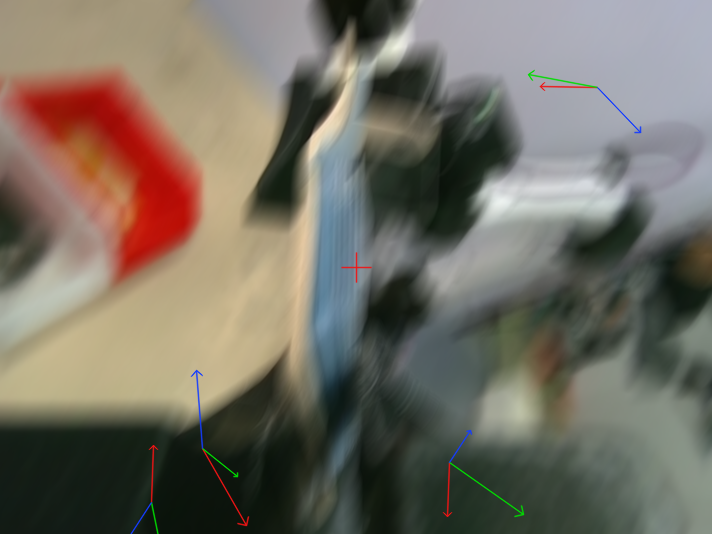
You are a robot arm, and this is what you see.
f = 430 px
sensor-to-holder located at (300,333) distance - 3.8 in
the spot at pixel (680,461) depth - 92.4 in
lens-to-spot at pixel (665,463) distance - 93.3 in
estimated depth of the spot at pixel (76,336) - 15.8 in
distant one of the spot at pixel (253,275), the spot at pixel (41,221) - the spot at pixel (253,275)
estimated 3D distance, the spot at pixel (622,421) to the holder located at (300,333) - 126.1 in
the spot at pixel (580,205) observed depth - 17.7 in
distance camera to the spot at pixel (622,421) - 105.6 in
